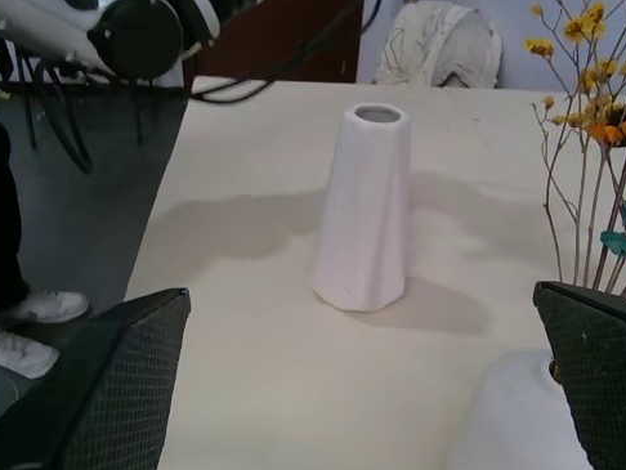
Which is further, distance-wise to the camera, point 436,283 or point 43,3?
point 436,283

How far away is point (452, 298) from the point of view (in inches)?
16.54

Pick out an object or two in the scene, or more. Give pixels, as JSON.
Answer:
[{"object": "rounded vase", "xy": [521, 464]}]

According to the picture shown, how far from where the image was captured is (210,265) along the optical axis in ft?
1.442

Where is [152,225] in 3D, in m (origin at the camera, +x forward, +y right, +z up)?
(0.487, -0.156, 0.009)

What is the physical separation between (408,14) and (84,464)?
124.8 centimetres

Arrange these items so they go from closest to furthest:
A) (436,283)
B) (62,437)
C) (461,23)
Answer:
(62,437)
(436,283)
(461,23)

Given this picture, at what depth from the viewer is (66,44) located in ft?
1.061

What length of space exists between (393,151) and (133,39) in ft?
0.612

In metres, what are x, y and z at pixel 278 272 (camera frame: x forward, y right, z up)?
(0.435, -0.030, -0.033)

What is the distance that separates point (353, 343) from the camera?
1.240ft

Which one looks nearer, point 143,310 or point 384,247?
point 143,310

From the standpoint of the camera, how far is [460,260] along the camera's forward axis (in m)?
0.458

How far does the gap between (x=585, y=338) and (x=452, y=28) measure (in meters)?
1.099

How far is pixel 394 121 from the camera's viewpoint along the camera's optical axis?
31.2cm

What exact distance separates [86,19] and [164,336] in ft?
0.994

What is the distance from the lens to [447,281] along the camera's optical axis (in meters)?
0.436

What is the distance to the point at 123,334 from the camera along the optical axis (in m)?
0.072
